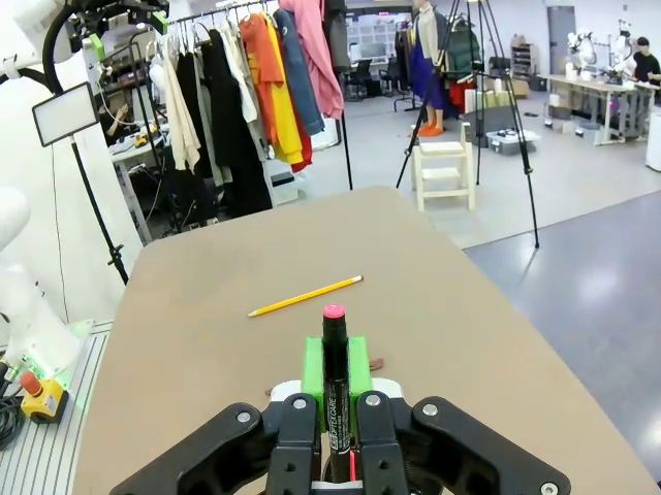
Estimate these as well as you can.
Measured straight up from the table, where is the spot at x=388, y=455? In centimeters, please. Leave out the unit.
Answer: 25.3
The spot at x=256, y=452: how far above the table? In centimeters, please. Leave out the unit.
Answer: 24.4
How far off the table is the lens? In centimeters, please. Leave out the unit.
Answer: 34.1
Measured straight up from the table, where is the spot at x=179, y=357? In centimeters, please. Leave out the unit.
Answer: 0.0
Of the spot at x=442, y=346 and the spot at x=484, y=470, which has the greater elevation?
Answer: spot at x=484, y=470
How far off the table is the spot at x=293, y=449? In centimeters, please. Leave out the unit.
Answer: 25.4
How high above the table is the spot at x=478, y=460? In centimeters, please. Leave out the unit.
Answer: 25.0
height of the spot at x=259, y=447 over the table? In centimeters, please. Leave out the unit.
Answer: 24.5
